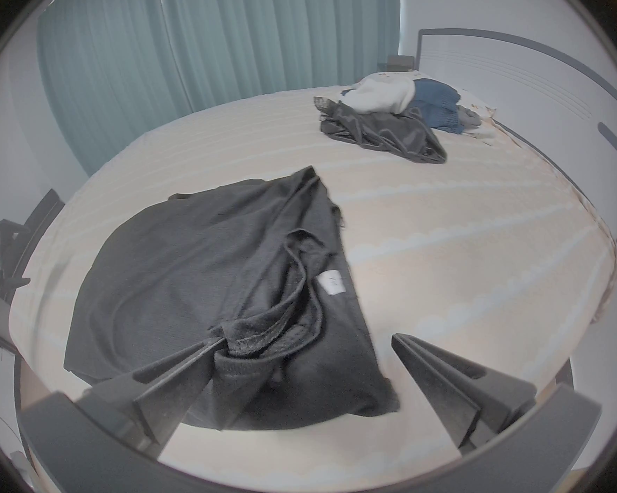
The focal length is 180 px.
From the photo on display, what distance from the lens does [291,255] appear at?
0.408 ft

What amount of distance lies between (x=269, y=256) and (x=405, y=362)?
0.100 meters

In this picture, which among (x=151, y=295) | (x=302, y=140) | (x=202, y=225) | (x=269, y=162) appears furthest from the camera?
(x=302, y=140)

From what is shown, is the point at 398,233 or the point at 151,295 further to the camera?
the point at 398,233

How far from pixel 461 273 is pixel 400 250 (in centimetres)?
5.9

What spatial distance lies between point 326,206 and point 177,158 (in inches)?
16.33

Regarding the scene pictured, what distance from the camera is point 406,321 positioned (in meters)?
0.113

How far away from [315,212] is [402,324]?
11.1cm

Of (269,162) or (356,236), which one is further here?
(269,162)

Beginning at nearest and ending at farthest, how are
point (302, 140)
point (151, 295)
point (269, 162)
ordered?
point (151, 295), point (269, 162), point (302, 140)

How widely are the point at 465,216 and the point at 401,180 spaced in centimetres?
9.1

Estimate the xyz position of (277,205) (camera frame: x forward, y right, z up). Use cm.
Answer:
(15.1, -2.6, 3.5)

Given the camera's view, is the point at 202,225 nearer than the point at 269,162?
Yes

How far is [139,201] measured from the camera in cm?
25.0

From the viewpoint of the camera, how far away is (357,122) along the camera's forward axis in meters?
0.270

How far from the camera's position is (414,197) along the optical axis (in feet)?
0.633

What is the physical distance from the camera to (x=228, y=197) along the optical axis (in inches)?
6.67

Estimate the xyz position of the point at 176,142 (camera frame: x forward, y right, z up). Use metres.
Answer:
(0.452, -0.423, 0.337)

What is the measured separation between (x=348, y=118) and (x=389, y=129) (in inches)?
3.06

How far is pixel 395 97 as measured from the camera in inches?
10.69

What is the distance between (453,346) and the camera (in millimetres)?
96

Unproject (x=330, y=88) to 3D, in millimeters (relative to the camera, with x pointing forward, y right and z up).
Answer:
(814, 129, 879)

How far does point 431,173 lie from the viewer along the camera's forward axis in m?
0.225
